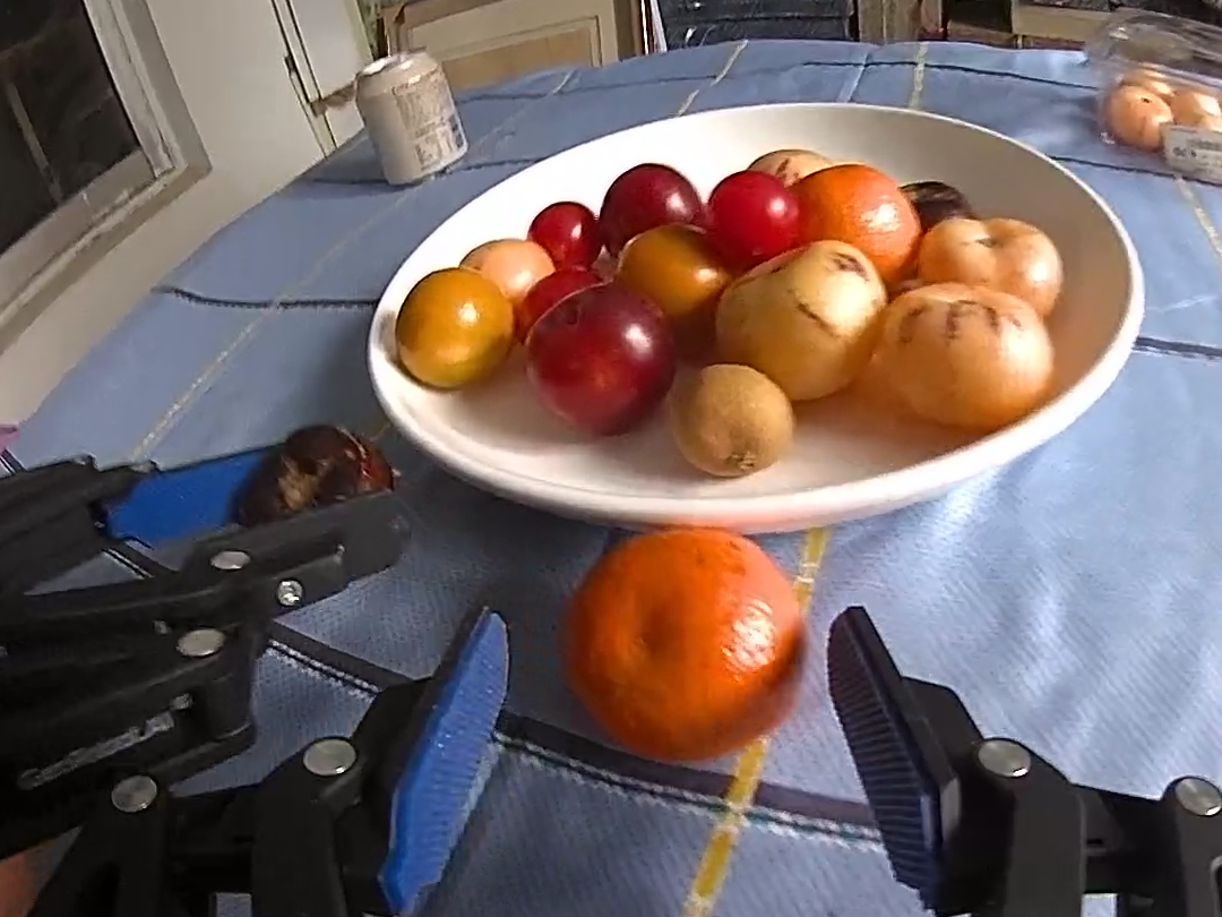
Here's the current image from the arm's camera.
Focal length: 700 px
In camera coordinates, the white bowl has a depth of 20.7 centimetres.
The span of the orange at pixel [685, 626] from edge to edge is 4.3 centimetres.
Between the white bowl at pixel [490, 417] and the orange at pixel [685, 626], the distance is 11.6 centimetres.
